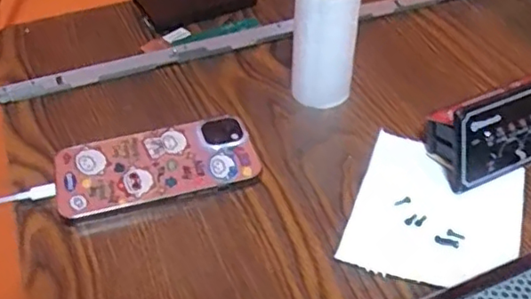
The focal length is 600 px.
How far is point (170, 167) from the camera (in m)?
0.426
